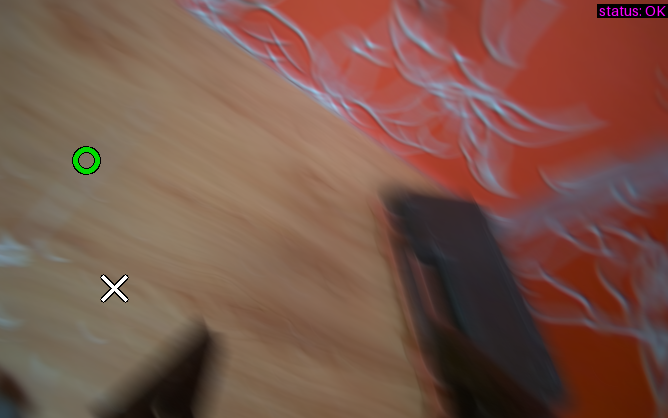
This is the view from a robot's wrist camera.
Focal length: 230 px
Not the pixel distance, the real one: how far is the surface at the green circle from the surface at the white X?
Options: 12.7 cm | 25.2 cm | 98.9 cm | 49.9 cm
12.7 cm
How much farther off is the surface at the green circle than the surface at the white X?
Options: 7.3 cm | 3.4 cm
3.4 cm
